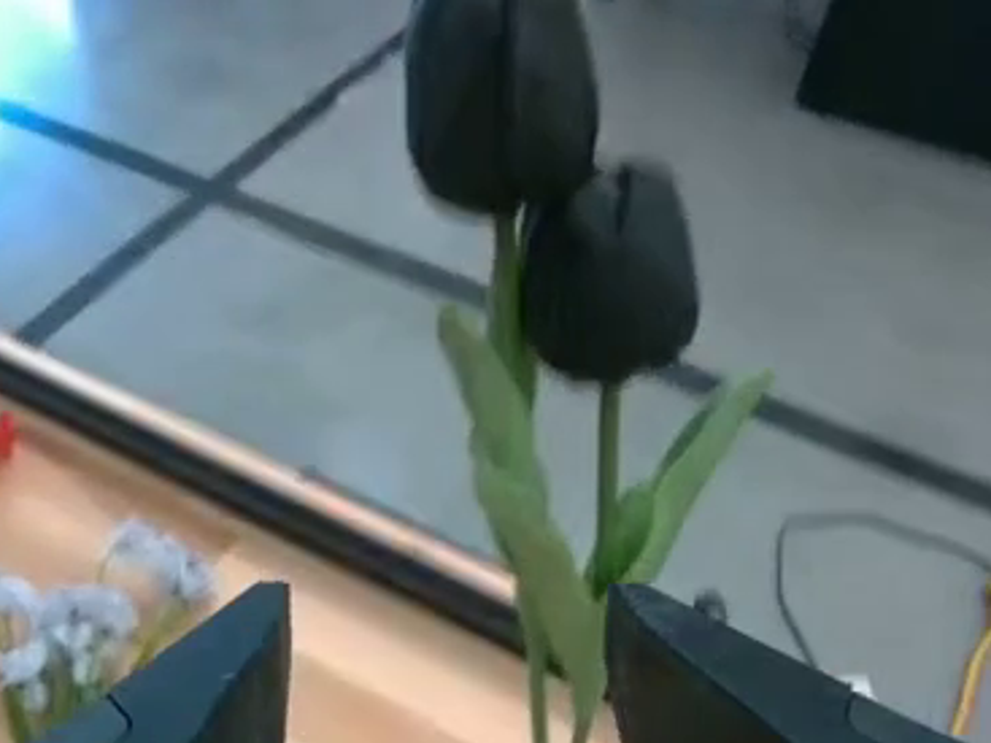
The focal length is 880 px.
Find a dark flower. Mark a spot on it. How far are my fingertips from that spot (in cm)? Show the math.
Where the fingertips would meet: at (473, 629), depth ≈ 10.9 cm
Dark flower: at (503, 112), depth ≈ 14.5 cm
Forward = object depth - fingertip depth = 14.5 - 10.9 = 3.6 cm
Right of the fingertips ≈ 0.9 cm
Down from the fingertips ≈ -7.9 cm
Straight-line distance = √(forward² + right² + down²) = √(3.6² + 0.9² + (-7.9)²) = 8.7 cm
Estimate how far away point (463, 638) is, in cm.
46.5
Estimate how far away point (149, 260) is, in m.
1.96
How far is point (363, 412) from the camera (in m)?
1.69
